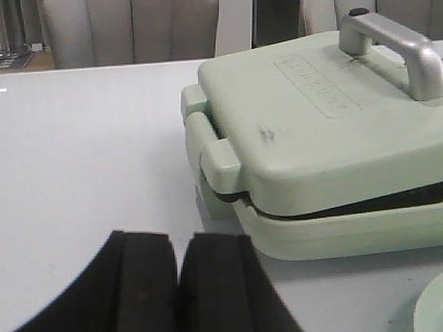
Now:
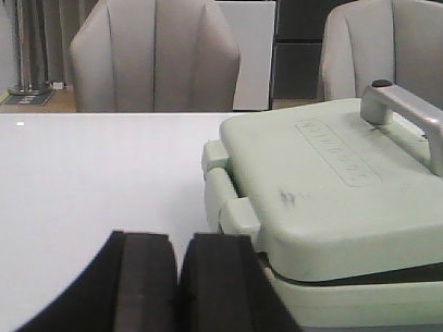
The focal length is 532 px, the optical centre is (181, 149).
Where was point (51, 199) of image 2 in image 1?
[32, 158]
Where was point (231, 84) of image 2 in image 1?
[211, 31]
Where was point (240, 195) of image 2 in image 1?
[219, 136]
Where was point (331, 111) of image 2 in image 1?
[309, 45]
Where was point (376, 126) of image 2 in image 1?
[354, 57]
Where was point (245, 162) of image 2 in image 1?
[224, 103]
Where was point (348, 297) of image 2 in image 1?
[332, 228]
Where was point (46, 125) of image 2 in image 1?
[23, 85]
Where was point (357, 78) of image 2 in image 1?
[338, 14]
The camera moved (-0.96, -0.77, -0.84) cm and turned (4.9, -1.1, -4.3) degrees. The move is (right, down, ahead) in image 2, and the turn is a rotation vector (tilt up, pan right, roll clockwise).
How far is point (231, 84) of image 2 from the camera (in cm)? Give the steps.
Same point in image 1: (211, 31)
Lens distortion: small
With the camera's turn undone = (211, 31) rotated by (-4.9, 1.1, 4.3) degrees = (228, 81)
Parallax in x = 228 - 231 = -3 px, too small to triangulate
Estimated depth ≈ 153.6 cm
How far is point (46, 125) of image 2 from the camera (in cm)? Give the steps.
Same point in image 1: (23, 85)
Lens distortion: small
With the camera's turn undone = (23, 85) rotated by (-4.9, 1.1, 4.3) degrees = (39, 120)
Parallax in x = 39 - 46 = -7 px, too small to triangulate
Estimated depth ≈ 86.8 cm
